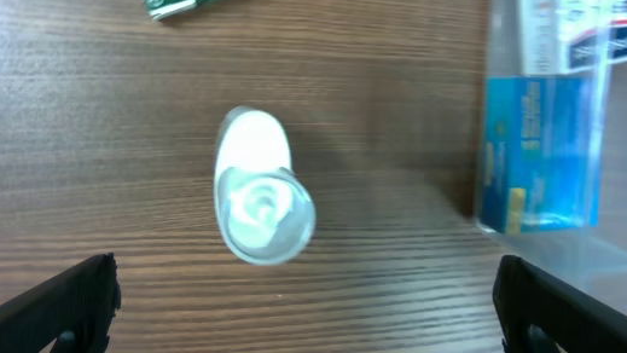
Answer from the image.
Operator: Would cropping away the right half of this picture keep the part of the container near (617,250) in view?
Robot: no
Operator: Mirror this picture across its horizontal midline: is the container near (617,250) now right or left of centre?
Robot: right
